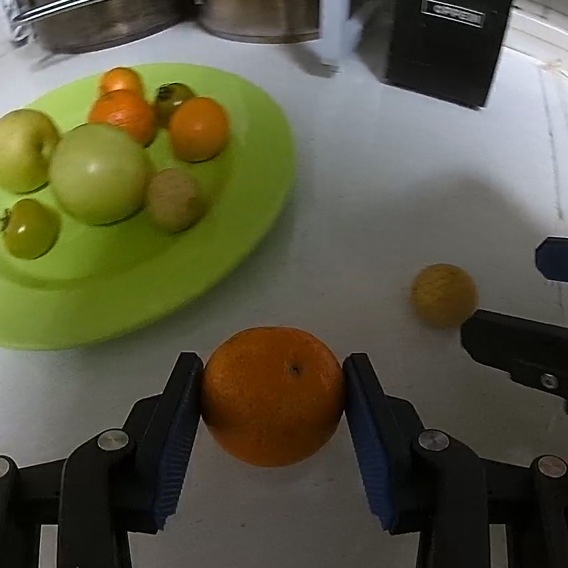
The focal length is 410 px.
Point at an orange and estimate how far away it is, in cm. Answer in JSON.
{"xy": [271, 382], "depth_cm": 9.9}
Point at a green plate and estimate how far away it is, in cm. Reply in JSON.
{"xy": [108, 279], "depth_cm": 16.7}
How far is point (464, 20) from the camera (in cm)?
21.9
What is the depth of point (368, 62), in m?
0.302
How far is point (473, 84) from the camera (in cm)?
24.8
